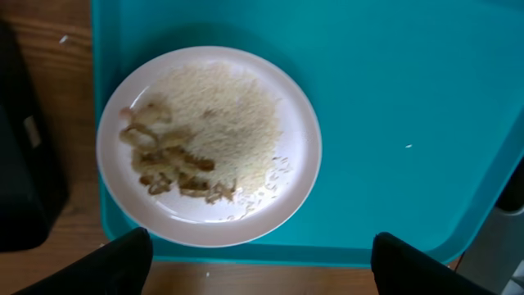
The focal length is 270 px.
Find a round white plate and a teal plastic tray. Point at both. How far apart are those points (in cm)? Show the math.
Round white plate: at (193, 224), depth ≈ 26.6 cm
Teal plastic tray: at (404, 66), depth ≈ 23.4 cm
Gap in the image plane ≈ 24.5 cm
Depth gap = 26.6 − 23.4 = 3.2 cm
Total distance = √(gap in the image plane² + depth gap²) = √(24.5² + 3.2²) = 24.7 cm
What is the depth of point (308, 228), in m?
0.294
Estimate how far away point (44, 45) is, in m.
0.196
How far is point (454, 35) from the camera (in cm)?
22.8
